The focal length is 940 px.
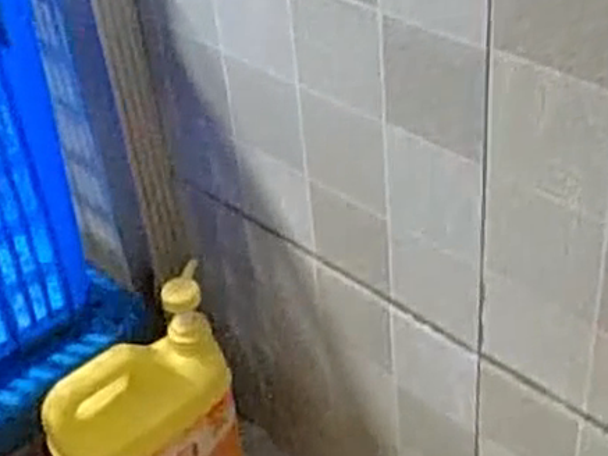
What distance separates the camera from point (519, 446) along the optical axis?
0.63m

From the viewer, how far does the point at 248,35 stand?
2.105 ft

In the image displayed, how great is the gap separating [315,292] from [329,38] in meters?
0.24

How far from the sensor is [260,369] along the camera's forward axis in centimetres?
89.4

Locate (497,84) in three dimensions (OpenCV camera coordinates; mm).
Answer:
(101, -75, 481)

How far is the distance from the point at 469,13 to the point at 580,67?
64 mm

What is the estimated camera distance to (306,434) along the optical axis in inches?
36.01

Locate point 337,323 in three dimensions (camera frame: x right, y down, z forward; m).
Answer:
(0.027, 0.074, 0.747)

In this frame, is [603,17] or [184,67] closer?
[603,17]

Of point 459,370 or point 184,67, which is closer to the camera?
point 459,370

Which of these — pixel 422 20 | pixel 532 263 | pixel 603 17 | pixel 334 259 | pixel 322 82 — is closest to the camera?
pixel 603 17

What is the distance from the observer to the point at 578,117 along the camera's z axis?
451 millimetres

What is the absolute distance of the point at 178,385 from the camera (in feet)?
2.48

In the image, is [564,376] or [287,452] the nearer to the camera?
[564,376]

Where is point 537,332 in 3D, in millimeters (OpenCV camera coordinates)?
(140, 62, 562)

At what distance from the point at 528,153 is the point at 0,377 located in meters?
0.48

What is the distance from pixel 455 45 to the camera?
0.48 meters

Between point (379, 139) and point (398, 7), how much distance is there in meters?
0.11

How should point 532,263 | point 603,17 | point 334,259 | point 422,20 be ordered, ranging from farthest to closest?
point 334,259 > point 532,263 > point 422,20 > point 603,17

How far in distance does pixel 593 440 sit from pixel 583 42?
0.844 feet

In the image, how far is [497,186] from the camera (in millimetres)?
527

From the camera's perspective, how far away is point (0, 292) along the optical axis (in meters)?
0.75

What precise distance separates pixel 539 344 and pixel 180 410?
317 millimetres
